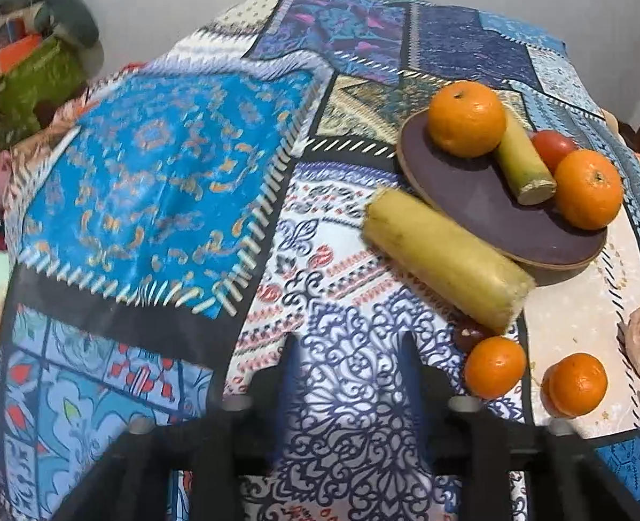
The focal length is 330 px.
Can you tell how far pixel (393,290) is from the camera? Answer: Roughly 19 cm.
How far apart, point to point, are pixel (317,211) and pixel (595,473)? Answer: The distance is about 20 cm.
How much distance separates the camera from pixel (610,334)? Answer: The depth is 16 cm.
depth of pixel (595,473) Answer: Its depth is about 4 cm.
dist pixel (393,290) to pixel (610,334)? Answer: Just about 17 cm.
